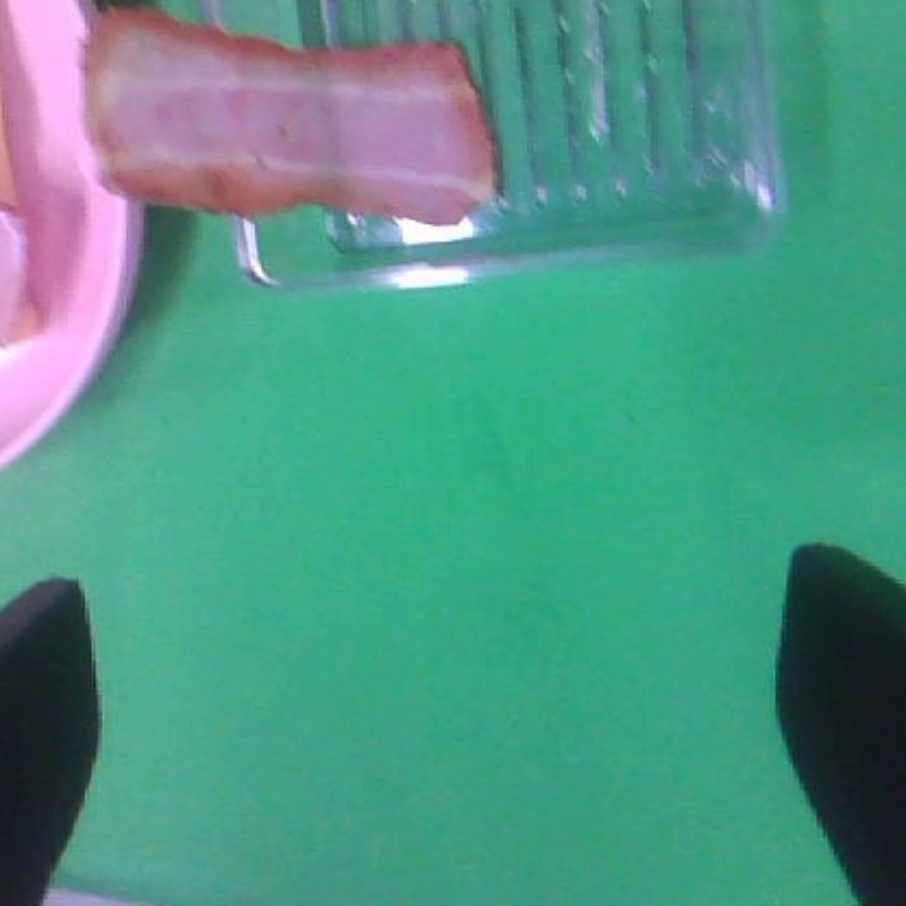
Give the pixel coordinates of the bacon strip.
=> (290, 125)
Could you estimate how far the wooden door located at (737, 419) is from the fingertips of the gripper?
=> The camera can't see the wooden door from here.
